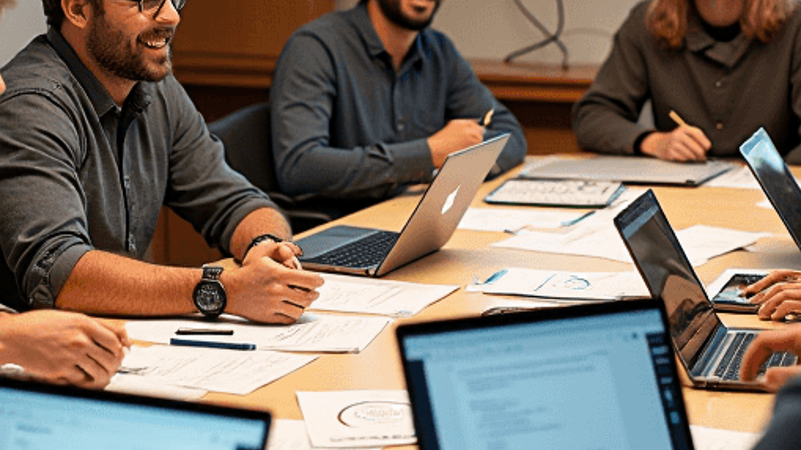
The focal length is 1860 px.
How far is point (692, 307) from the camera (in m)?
2.584
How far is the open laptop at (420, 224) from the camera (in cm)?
313.5
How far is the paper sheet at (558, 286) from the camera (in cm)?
295.1
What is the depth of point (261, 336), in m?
2.678
